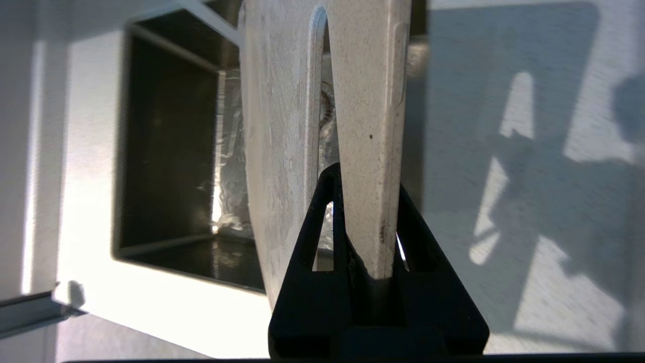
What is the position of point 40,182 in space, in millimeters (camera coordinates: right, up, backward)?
(-521, -1, -592)

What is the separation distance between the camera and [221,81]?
0.734m

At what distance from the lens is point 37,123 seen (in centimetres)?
59.1

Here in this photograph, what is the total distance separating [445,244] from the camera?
1.032 feet

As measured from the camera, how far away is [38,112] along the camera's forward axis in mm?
592

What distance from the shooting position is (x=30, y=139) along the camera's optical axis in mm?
589

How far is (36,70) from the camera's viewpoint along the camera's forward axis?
59.1 centimetres

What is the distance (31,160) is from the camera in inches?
23.18

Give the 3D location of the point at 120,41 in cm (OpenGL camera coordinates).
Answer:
(-35.2, 24.3, -55.9)

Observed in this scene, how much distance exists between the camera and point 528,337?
280mm

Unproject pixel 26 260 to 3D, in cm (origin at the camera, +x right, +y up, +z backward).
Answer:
(-54.1, -14.4, -58.5)

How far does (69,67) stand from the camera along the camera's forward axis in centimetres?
62.5
